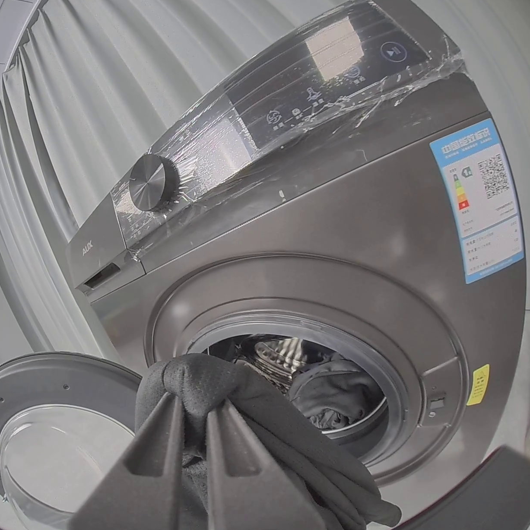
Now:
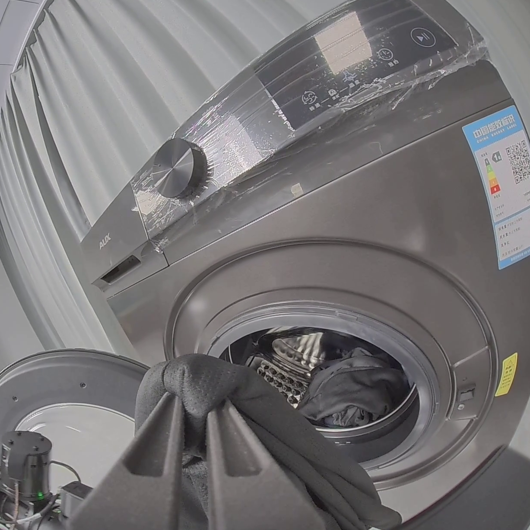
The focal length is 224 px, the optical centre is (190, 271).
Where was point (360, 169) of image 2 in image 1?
[322, 186]
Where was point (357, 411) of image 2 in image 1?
[333, 414]
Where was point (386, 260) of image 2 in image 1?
[349, 274]
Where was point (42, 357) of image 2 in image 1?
[28, 359]
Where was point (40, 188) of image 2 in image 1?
[29, 189]
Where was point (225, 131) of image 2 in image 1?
[196, 148]
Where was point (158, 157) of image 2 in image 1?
[134, 171]
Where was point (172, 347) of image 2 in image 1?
[152, 351]
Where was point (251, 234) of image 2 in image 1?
[220, 246]
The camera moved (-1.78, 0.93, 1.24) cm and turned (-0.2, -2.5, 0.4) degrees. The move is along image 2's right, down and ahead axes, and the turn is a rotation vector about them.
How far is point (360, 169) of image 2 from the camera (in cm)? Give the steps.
Same point in image 1: (322, 186)
Lens distortion: too large to triangulate
Estimated depth ≈ 13.0 cm
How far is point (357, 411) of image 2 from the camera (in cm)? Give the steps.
Same point in image 1: (333, 414)
Lens distortion: too large to triangulate
Estimated depth ≈ 29.2 cm
